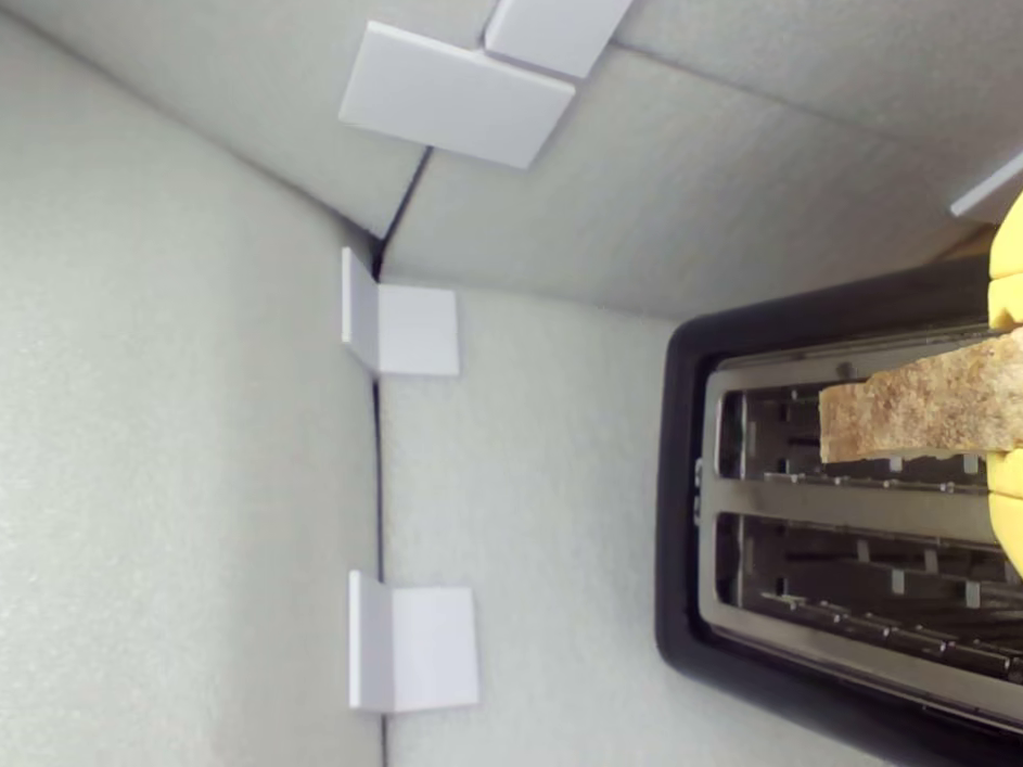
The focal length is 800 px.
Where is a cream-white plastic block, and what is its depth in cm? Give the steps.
Pixel: (436, 96)
Edge pixels: (353, 70), (554, 126)
Apparent span = √((554 − 353)² + (126 − 70)²) = 209 px
Actual span ≈ 13.0 cm
Distance from the camera = focal length × actual span ÷ apparent span = 800 × 13.0 ÷ 209 = 49.8 cm
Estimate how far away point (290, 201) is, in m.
0.553
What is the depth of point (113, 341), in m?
0.389
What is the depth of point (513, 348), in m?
0.654
